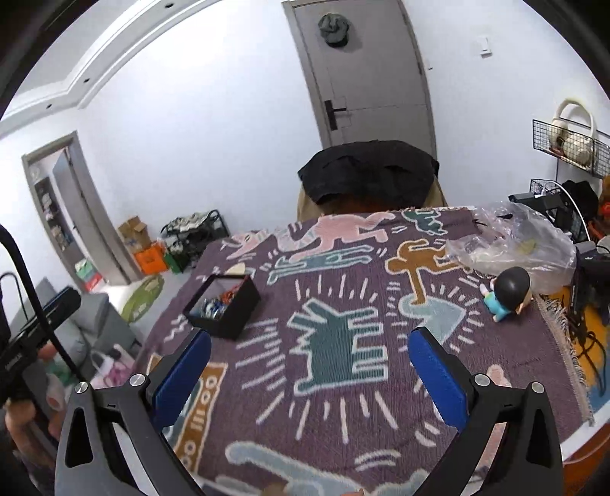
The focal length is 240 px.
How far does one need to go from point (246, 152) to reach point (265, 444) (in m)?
1.871

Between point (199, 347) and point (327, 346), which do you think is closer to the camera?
point (199, 347)

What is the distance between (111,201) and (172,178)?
1.077 m

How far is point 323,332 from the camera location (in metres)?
0.358

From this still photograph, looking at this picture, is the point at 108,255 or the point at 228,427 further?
the point at 108,255

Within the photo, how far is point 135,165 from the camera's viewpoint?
1730 mm

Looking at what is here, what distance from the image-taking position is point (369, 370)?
0.930ft

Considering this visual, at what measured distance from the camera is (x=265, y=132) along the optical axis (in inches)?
61.87

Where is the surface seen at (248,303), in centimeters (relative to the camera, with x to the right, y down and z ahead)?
(-11.3, 7.6, 42.2)

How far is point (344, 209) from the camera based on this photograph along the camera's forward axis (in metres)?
0.814

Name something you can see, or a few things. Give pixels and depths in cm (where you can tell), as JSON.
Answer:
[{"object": "small doll", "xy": [507, 296], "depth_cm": 23.4}, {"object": "box", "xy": [225, 309]}, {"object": "crumpled clear plastic bag", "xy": [515, 240]}]

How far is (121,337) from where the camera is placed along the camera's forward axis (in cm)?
120.6

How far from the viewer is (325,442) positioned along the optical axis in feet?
0.708

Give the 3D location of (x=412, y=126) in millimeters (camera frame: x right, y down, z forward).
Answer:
(780, -1023, 1422)

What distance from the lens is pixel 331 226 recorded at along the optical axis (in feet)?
1.973

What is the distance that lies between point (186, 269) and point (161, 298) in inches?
16.61

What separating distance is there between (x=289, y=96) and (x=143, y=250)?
2188 millimetres

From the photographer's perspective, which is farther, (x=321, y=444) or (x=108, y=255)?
(x=108, y=255)
